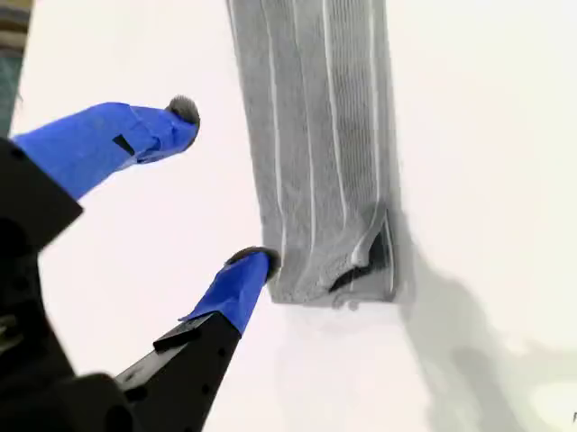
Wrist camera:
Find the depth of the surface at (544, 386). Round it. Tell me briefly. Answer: The camera is 17 centimeters from the surface at (544, 386).
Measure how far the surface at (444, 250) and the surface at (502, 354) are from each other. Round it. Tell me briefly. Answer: That's roughly 5 centimeters.
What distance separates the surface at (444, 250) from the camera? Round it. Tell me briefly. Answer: About 19 centimeters.
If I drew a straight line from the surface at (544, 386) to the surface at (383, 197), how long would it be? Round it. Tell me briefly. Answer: Roughly 11 centimeters in a straight line.
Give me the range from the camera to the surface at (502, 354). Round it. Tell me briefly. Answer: That's 18 centimeters.
